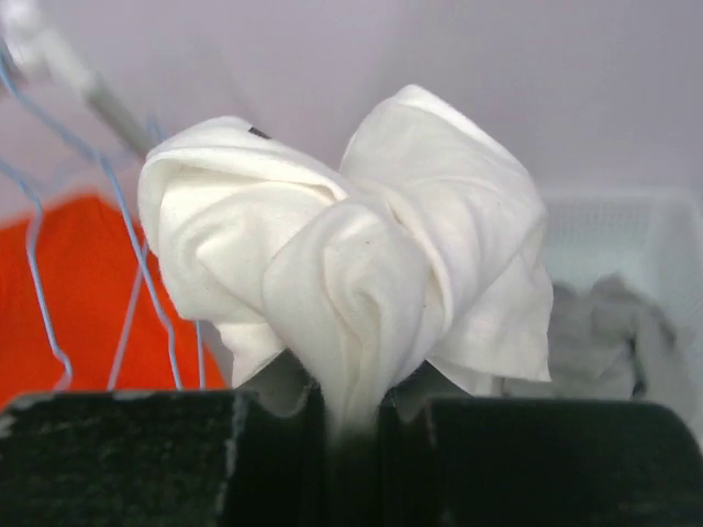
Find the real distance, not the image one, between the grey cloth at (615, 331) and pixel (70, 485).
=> 0.671 metres
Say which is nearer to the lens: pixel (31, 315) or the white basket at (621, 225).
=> pixel (31, 315)
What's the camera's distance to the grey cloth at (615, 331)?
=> 0.582 metres
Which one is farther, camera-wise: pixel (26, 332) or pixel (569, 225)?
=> pixel (569, 225)
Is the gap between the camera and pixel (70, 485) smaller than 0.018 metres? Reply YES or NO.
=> NO
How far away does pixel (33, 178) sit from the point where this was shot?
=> 0.632 metres
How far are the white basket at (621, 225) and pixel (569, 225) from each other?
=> 0.069 metres
